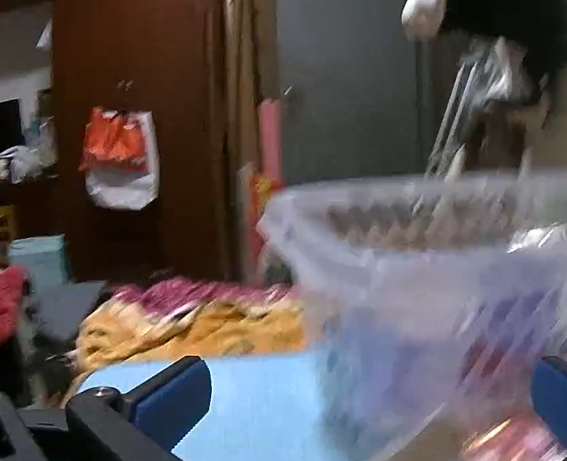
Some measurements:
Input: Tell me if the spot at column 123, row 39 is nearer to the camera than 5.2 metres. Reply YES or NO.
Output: YES.
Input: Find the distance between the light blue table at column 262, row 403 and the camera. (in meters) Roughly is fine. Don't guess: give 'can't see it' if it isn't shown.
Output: 0.3 metres.
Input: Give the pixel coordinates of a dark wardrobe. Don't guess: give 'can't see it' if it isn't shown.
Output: column 132, row 69
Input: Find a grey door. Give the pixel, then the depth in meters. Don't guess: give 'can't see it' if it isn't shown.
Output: column 343, row 55, 2.6 metres
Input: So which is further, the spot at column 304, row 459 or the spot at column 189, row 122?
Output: The spot at column 189, row 122.
